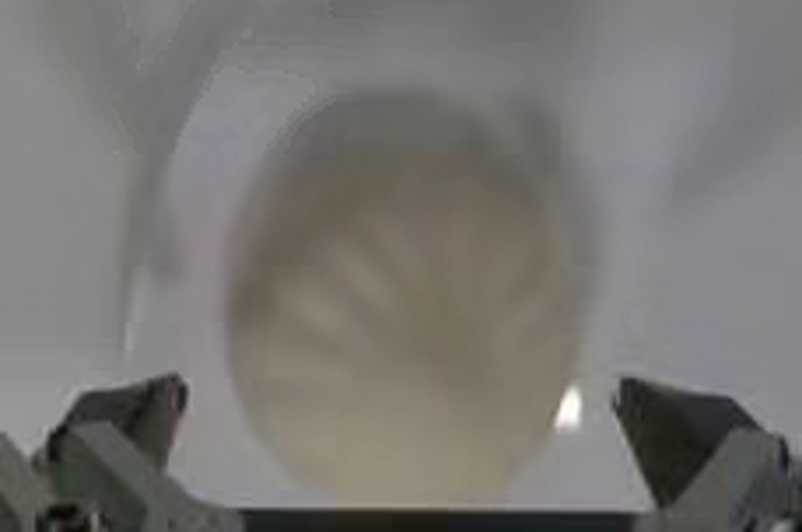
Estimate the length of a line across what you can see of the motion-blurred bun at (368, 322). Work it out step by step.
True span ≈ 8.5 cm
Endpoints: (229, 322), (576, 322)
Span in pixels = 576 - 229 = 347 px
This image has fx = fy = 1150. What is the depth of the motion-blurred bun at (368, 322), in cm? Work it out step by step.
Depth = focal length * true span / span in pixels = 1150 * 8.5 / 347 = 28.2 cm
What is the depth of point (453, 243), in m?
0.281
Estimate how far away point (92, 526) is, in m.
0.150
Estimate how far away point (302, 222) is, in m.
0.275
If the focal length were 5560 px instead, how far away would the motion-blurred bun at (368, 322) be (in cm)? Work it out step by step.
Depth = focal length * true span / span in pixels = 5560 * 8.5 / 347 = 136.2 cm
